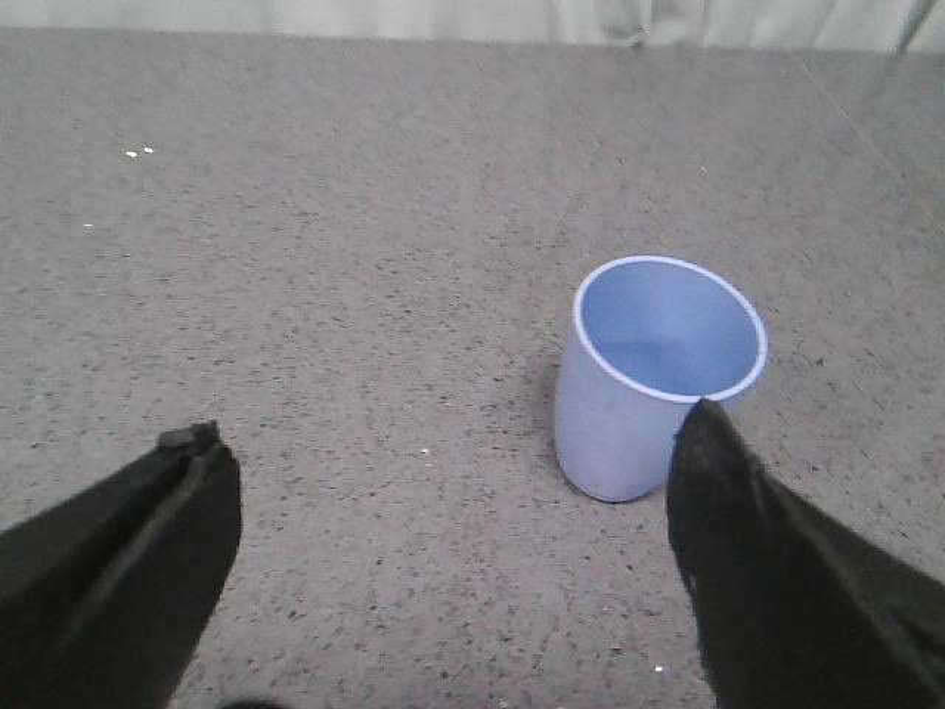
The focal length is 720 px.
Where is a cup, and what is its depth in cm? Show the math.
Pixel: (665, 338)
Edge pixels: (557, 455), (718, 276)
Size in the image = sqrt((718 - 557)**2 + (455 - 276)**2) = 241 px
Actual size ~ 11.2 cm
Distance from the camera = focal length * actual size / size in the image = 720 * 11.2 / 241 = 33.5 cm
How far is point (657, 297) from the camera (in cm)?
33.4
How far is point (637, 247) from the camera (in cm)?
48.8
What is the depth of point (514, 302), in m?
0.442
